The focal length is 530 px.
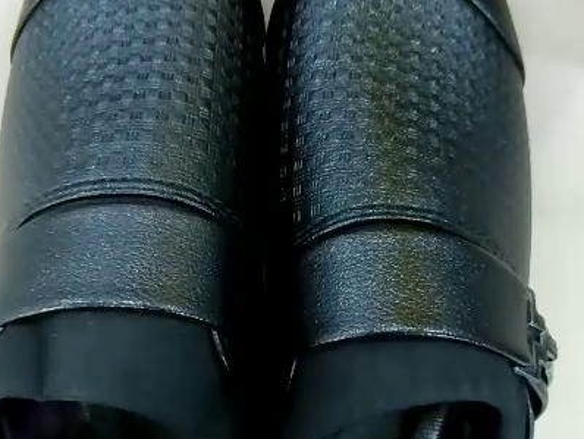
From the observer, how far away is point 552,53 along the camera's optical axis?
7.17 inches

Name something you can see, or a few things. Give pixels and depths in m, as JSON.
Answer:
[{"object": "textured black shoes", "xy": [138, 171], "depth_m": 0.106}]

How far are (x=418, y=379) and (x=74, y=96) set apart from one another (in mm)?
97

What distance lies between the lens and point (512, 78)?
140mm

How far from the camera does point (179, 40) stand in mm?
124

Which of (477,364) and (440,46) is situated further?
(440,46)

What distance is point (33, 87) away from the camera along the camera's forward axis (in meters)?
0.12

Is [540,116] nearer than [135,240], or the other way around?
[135,240]

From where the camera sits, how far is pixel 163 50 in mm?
122

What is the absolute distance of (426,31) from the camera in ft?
0.42

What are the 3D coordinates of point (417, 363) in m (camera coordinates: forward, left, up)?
(0.097, -0.024, -0.027)

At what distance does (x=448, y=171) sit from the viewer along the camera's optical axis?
118 millimetres

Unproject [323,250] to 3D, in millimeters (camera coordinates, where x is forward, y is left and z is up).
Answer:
(113, -7, -7)

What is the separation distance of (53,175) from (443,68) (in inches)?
3.76

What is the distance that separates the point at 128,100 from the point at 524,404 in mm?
110

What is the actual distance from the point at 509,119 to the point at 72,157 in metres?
0.11

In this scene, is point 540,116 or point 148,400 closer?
point 148,400

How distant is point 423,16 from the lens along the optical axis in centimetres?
12.9
